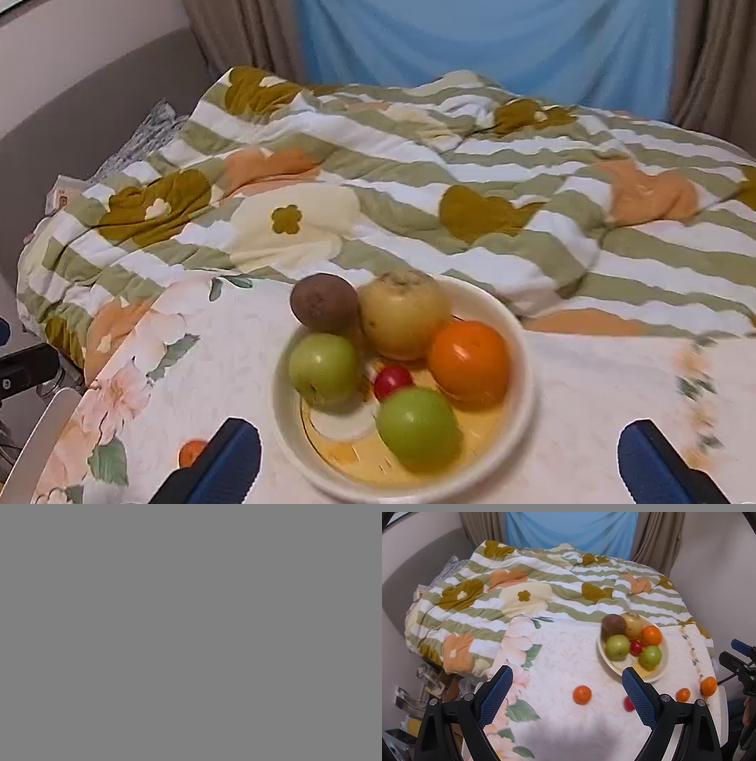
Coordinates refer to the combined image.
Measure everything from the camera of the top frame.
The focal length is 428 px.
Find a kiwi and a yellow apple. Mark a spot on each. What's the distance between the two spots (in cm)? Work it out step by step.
Kiwi: pixel (323, 301), depth ≈ 29.9 cm
Yellow apple: pixel (405, 312), depth ≈ 30.9 cm
Offset in the image plane ≈ 5.9 cm
Depth offset = 30.9 - 29.9 = 1.0 cm
Straight-line distance = √(offset in the image plane² + depth offset²) = √(5.9² + 1.0²) = 6.0 cm
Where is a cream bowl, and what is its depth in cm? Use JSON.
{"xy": [523, 386], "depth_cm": 29.3}
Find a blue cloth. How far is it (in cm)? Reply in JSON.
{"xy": [478, 10], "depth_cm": 116.6}
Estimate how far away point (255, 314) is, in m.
0.404
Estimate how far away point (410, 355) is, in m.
0.322
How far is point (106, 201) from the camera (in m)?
0.813
